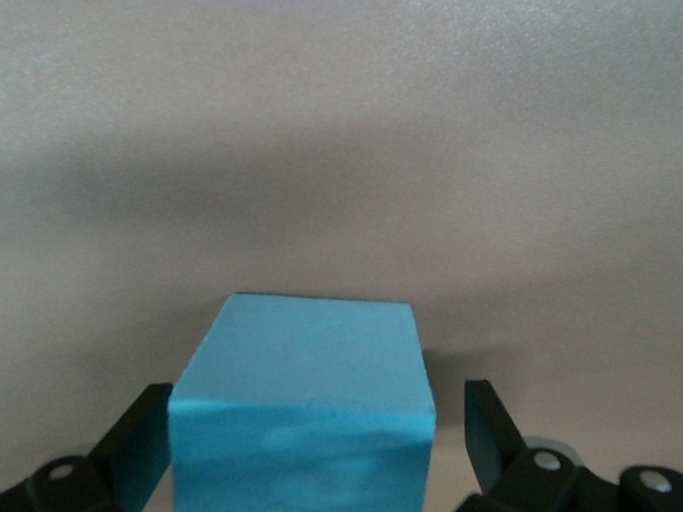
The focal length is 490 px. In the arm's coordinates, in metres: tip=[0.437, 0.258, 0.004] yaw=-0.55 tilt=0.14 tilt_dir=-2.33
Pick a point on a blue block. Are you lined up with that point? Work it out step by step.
Blue block: pixel (302, 403)
Spot straight below the gripper: (323, 371)
Offset right in the image ≈ 0.000 m
Offset up in the image ≈ 0.029 m (measured in the arm's xy plane; from this camera angle, the point appears below the landing spot)
Image right, in the arm's axes = (cos(yaw), sin(yaw)) = (cos(-0.55), sin(-0.55)) = (0.853, -0.523)
Image up, in the arm's axes = (-sin(yaw), cos(yaw)) = (0.523, 0.853)
Move = offset right × image right + offset up × image up = 0.000 × (0.853, -0.523) + 0.029 × (0.523, 0.853) = (0.015, 0.025) m
New position = tip + move = (0.437, 0.258) + (0.015, 0.025) = (0.452, 0.283) m
Distance to move = √(0.015² + 0.025²) = 0.029 m
Lined up (within 0.02 m)? 0.029 ≥ 0.02, so no
